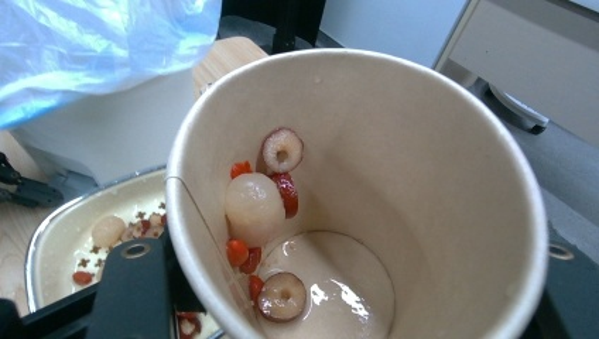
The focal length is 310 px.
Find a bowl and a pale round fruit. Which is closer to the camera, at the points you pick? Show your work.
Bowl: at (421, 137), depth ≈ 9.8 cm
Pale round fruit: at (109, 228), depth ≈ 22.7 cm
Comparison: 9.8 < 22.7
Closer: bowl
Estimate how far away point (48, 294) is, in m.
0.19
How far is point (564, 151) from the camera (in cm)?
160.0
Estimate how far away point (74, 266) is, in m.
0.22
